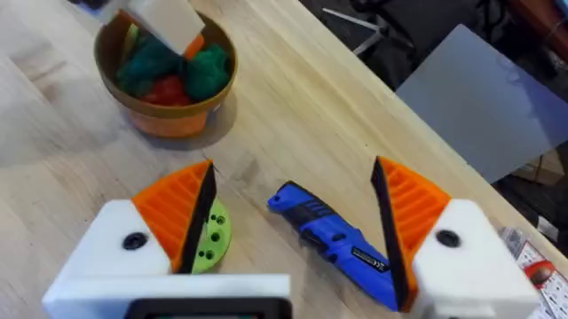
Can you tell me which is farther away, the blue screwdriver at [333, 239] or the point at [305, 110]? the point at [305, 110]
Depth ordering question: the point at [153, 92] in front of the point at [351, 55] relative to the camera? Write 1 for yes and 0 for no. 1
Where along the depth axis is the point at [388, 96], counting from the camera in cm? 54.0 centimetres
